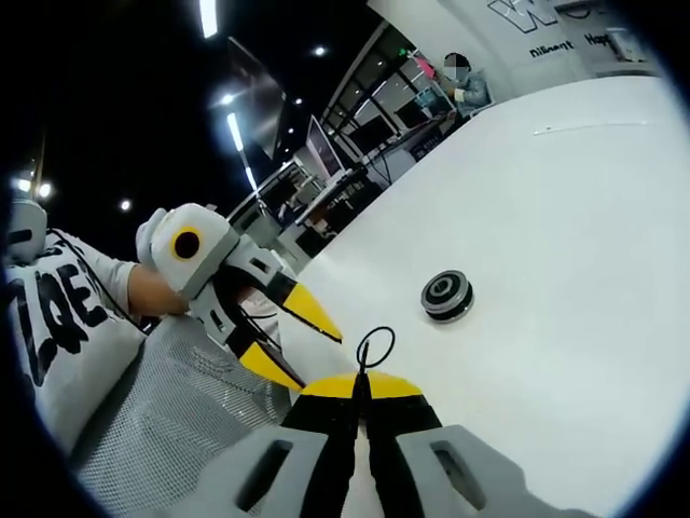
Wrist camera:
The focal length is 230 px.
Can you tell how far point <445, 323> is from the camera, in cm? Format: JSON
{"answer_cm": 16.6}
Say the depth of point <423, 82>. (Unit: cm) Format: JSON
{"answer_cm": 227.8}
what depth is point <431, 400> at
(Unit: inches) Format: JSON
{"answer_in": 4.8}
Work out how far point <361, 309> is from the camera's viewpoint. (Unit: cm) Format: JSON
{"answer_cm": 26.7}
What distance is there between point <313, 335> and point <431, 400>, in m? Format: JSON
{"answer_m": 0.207}
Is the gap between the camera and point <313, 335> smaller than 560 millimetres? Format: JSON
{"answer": true}
